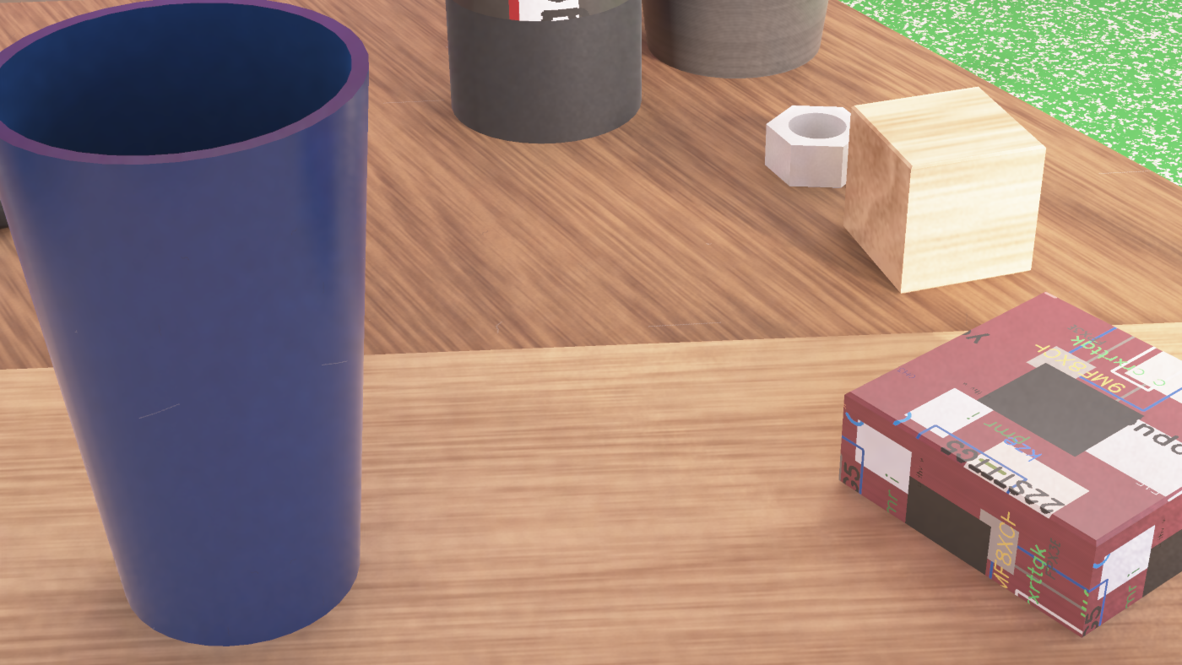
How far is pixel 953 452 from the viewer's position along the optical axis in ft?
1.26

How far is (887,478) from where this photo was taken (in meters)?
0.40

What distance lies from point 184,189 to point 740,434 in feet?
0.53

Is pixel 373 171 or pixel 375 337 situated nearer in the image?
pixel 375 337

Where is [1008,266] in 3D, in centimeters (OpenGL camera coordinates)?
(11.1, 1.8, -51.7)

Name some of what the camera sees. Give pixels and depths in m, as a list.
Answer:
- box (1032, 457): 0.384 m
- cup (203, 294): 0.325 m

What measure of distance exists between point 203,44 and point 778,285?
19.8cm

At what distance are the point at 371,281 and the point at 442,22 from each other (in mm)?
172

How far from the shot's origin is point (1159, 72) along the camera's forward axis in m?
2.78

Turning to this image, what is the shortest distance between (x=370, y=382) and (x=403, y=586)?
0.07 metres

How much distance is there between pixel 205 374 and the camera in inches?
13.19

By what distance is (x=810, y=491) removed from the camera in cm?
41.5

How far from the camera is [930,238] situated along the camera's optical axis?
19.85 inches

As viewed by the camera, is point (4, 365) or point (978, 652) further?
point (4, 365)

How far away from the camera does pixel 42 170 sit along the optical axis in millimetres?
314

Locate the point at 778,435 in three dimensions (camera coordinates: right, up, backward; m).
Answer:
(0.042, -0.023, -0.432)

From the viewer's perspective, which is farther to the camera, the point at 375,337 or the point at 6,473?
the point at 375,337

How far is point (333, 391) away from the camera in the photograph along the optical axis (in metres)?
0.35
